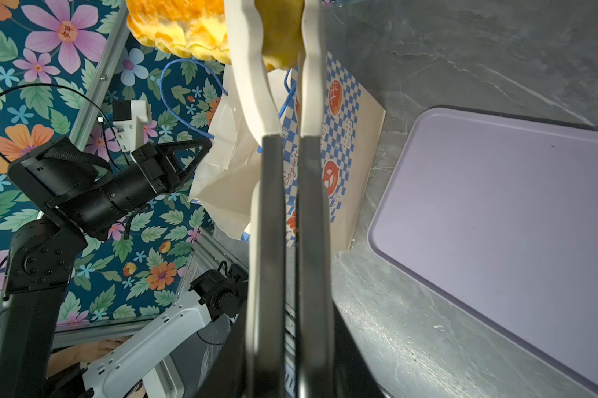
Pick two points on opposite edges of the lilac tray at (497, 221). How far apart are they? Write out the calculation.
Actual span: about 27.9 cm
Opposite edges: (493, 328), (525, 121)
Span in pixels = sqrt((525 - 493)^2 + (328 - 121)^2) = 209 px
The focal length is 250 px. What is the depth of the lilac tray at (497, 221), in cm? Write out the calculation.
Distance = focal length * actual span / span in pixels = 250 * 27.9 / 209 = 33.4 cm
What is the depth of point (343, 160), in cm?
39.9
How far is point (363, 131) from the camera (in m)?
0.449
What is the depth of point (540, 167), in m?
0.339
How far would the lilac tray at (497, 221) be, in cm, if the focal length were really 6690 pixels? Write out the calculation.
Distance = focal length * actual span / span in pixels = 6690 * 27.9 / 209 = 893.1 cm
